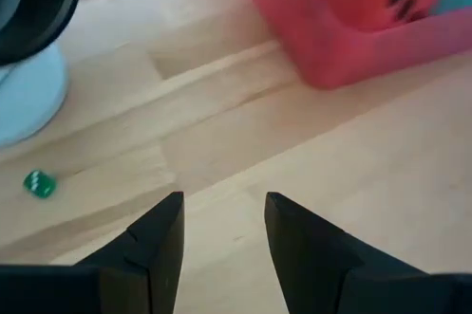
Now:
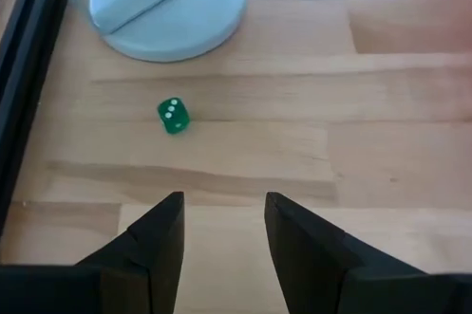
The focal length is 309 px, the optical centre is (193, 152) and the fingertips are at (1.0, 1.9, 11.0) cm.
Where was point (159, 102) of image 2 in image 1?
[23, 178]
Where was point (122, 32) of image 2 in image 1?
out of view
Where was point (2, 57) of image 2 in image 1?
out of view
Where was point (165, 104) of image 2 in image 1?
[29, 178]
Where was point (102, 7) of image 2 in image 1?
out of view
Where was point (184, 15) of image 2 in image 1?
[16, 98]
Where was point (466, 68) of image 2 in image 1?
[235, 65]
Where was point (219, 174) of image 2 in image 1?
[93, 212]
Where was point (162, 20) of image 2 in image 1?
out of view
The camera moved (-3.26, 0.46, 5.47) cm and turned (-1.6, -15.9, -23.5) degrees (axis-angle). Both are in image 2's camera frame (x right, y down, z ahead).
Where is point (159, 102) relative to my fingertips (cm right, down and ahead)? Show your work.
In image 1: (23, 178)
Lens distortion: small
Without the rotation = (23, 178) rotated by (1.6, 15.9, 23.5) degrees = (125, 121)
Shift in x = 125 − 159 = -34 px
Pixels from centre = 125 − 193 = -68 px
Depth = (focal length × move right − pixels from centre × move ahead) / shift = (309 × (-3.26) − (-68) × 5.47) / (-34) = (-1007.34 − (-371.96)) / (-34) = -635.38 / (-34) = 18.7 cm
Right of the camera = (x − centre x) × depth / focal length = (159 − 193) × 18.7 / 309 = -2.1 cm
Down from the camera = (y − centre y) × depth / focal length = (102 − 152) × 18.7 / 309 = -3.0 cm
Offset = (right, down, depth) − fingertips = (-2.1, -3.0, 18.7) − (1.0, 1.9, 11.0) = (-3.1, -4.9, 7.7) cm
If I closed now, would that point be between the fingertips? no
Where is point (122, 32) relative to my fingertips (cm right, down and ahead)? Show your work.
In image 1: out of view, so can't triangulate
Depth ≈ 18.5 cm
Right of the camera = (x − centre x) × depth / focal length = (122 − 193) × 18.5 / 309 = -4.3 cm
Down from the camera = (y − centre y) × depth / focal length = (32 − 152) × 18.5 / 309 = -7.2 cm
Offset = (right, down, depth) − fingertips = (-4.3, -7.2, 18.5) − (1.0, 1.9, 11.0) = (-5.3, -9.1, 7.5) cm
If I closed now, would that point be between the fingertips? no
